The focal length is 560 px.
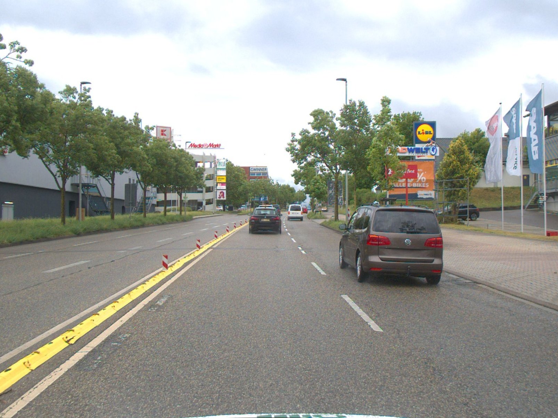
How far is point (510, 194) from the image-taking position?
68.8 m

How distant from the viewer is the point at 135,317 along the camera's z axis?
7.57 m

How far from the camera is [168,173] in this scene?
63.5m

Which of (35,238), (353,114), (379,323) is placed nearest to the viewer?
(379,323)

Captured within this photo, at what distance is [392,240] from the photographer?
35.8 feet

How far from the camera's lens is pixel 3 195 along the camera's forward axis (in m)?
53.5

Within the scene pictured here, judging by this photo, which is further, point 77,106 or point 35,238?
point 77,106

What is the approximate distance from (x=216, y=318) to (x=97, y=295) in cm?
303

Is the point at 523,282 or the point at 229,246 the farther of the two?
the point at 229,246

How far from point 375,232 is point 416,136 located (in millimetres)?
64506

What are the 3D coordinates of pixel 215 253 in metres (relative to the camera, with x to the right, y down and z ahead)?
(-2.02, 1.34, 17.82)

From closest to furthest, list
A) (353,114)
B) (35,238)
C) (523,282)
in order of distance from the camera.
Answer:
1. (523,282)
2. (35,238)
3. (353,114)

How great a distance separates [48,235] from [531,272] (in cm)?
2432

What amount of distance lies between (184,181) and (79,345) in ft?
198

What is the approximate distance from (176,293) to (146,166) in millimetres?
39944

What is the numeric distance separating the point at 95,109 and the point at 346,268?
95.7 ft

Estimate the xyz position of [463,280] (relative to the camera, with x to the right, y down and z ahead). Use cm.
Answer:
(410, 152, 1255)

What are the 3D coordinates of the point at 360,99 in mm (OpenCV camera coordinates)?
(5096, -6525, 35231)

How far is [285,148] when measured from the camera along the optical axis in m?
46.8

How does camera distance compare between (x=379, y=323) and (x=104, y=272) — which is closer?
(x=379, y=323)

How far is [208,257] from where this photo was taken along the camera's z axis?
1653 cm

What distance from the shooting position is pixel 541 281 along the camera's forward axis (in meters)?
11.5

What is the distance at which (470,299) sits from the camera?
9597 mm
